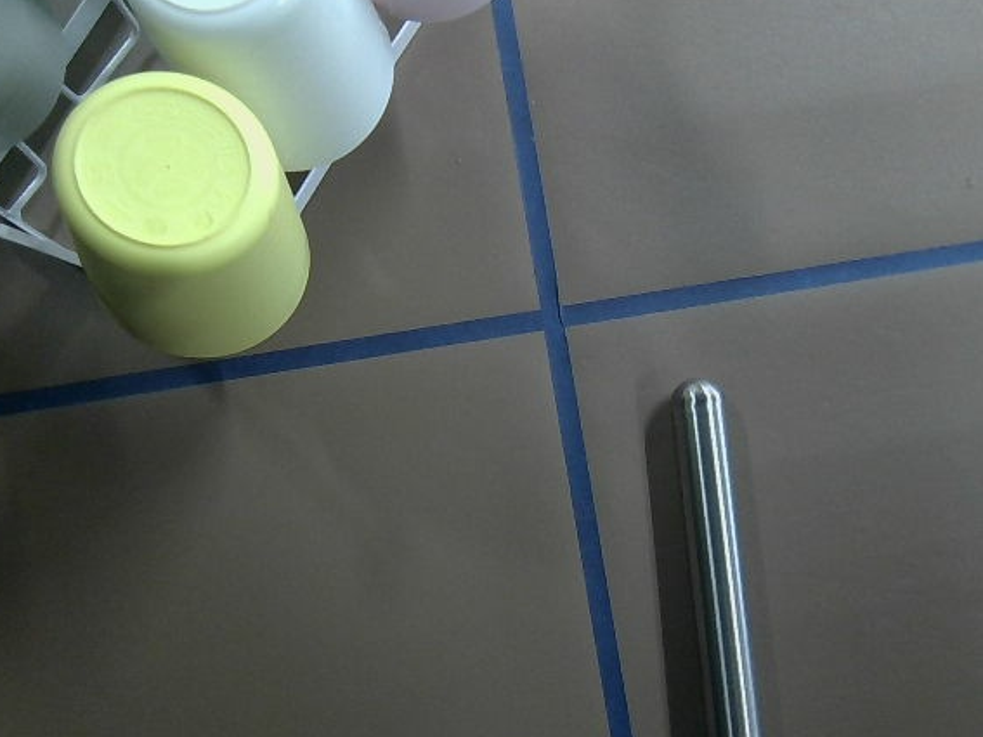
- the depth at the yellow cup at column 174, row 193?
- Approx. 8.4 inches.
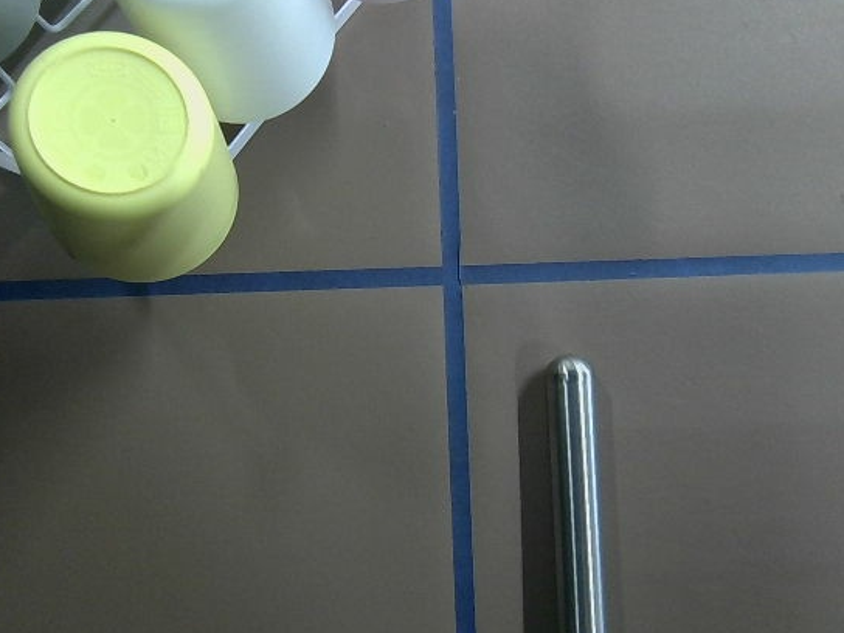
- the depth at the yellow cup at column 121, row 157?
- Approx. 8.3 inches.
